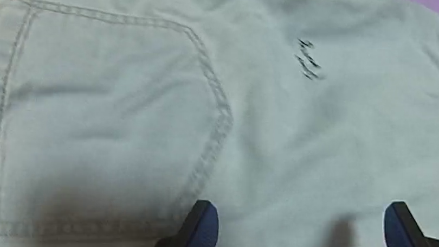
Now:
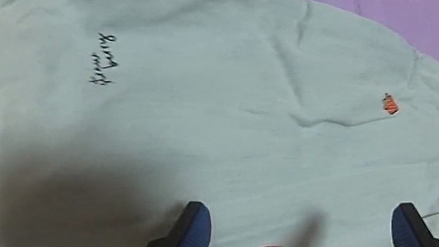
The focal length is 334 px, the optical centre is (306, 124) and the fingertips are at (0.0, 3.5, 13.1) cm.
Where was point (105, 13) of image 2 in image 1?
[304, 23]
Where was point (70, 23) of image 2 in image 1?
[273, 29]
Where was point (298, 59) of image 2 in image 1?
out of view
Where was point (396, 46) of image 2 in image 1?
out of view
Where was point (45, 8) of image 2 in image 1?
[255, 14]
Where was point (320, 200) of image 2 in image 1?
out of view
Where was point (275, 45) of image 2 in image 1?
[426, 51]
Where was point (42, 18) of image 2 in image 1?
[254, 21]
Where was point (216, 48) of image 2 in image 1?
[386, 53]
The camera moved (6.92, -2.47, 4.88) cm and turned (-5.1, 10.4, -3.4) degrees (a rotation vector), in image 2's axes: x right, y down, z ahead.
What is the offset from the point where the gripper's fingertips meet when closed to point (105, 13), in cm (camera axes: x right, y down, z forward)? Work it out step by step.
Match in image 1: (304, 23)
Lens distortion: too large to triangulate
Depth by eye ≈ 13.3 cm
Right of the camera ≈ -9.7 cm
Down from the camera ≈ -5.3 cm
From the fingertips = (right, down, depth) - fingertips = (-9.7, -5.3, 13.3) - (0.0, 3.5, 13.1) = (-9.7, -8.8, 0.2) cm
Between the fingers? no
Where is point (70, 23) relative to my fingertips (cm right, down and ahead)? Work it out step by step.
Match in image 1: (273, 29)
Lens distortion: too large to triangulate
Depth by eye ≈ 12.4 cm
Right of the camera ≈ -11.2 cm
Down from the camera ≈ -4.8 cm
From the fingertips = (right, down, depth) - fingertips = (-11.2, -4.8, 12.4) - (0.0, 3.5, 13.1) = (-11.2, -8.3, -0.7) cm
Between the fingers? no
